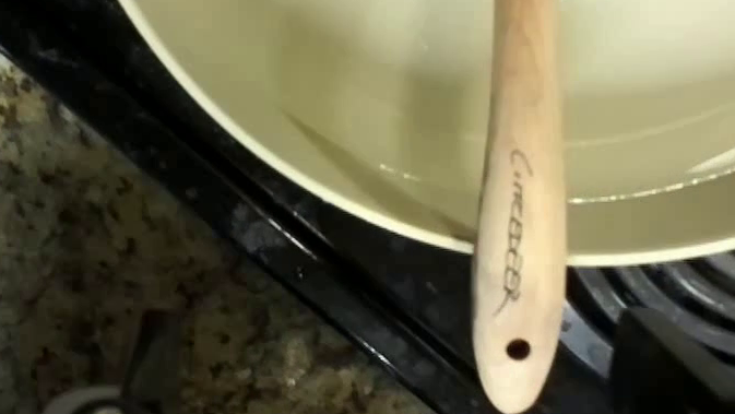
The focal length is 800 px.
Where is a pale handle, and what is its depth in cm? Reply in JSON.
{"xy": [521, 240], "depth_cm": 19.6}
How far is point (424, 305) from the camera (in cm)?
29.4
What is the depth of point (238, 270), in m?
0.357
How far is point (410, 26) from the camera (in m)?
0.249
